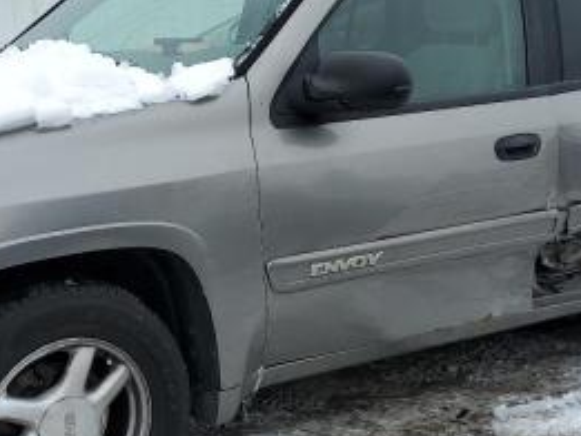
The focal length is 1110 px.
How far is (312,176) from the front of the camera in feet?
10.4

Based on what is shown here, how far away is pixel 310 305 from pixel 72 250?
80 cm

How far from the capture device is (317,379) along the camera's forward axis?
4.27 m

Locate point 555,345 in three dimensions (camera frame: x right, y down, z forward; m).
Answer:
(1.11, 0.54, 4.77)

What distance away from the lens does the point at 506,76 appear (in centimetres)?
371

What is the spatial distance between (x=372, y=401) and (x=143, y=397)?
1374 millimetres

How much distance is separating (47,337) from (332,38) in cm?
125

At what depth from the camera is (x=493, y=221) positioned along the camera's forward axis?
11.9 ft

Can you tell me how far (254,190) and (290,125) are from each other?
23cm

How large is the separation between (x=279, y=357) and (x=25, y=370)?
2.61ft

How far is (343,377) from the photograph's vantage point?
432 cm

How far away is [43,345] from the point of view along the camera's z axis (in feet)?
8.85

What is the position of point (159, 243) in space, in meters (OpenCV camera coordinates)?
(-0.34, 0.07, 2.87)

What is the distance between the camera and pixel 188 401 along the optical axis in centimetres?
299

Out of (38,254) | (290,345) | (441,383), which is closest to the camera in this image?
(38,254)

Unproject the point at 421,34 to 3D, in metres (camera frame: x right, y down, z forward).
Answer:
(0.41, -0.58, 3.56)

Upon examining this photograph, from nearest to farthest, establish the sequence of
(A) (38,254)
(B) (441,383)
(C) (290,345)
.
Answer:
(A) (38,254), (C) (290,345), (B) (441,383)

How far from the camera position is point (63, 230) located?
270 cm

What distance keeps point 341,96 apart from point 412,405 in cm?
145

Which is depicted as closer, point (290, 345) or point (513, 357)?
point (290, 345)

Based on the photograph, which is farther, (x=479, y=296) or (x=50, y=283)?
(x=479, y=296)

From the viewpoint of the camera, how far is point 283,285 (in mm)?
3148

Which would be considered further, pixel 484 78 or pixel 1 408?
pixel 484 78
